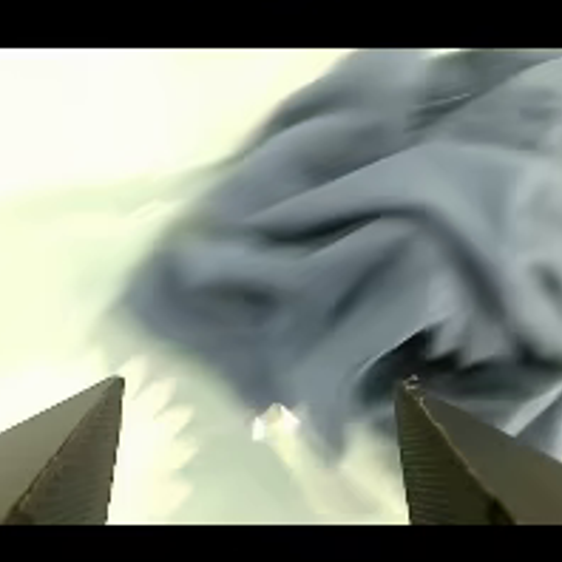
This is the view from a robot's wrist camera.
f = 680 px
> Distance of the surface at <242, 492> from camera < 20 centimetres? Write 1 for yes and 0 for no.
0
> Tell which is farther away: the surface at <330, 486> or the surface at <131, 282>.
surface at <330, 486>
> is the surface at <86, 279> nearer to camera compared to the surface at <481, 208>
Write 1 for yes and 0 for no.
1
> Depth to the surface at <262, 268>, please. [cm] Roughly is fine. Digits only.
33
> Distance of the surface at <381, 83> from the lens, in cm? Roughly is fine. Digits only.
33
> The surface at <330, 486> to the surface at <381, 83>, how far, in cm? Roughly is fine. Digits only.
22
